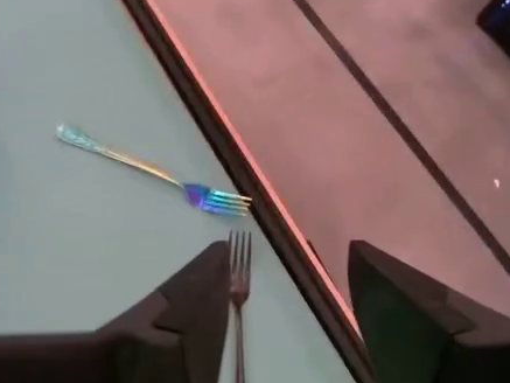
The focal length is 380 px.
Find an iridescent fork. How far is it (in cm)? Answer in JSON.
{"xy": [212, 201], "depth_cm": 38.3}
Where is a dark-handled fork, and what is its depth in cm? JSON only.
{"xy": [239, 242], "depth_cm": 37.7}
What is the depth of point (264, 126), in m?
1.511
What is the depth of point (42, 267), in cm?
32.2
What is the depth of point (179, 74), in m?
0.432
